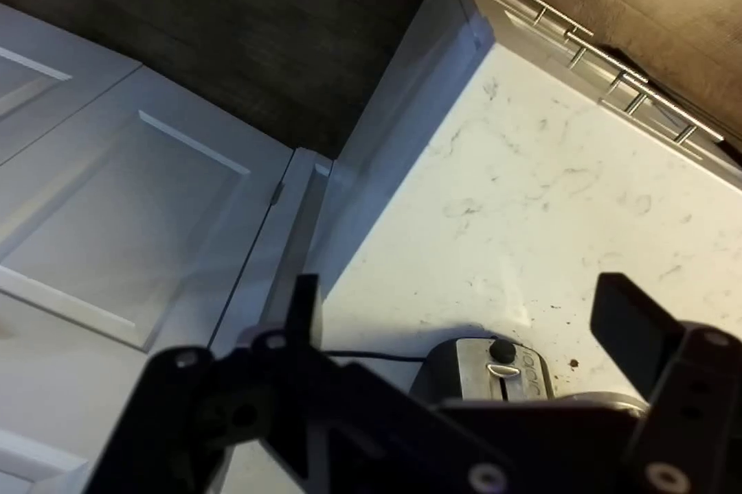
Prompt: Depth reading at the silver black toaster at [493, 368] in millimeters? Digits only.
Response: 558

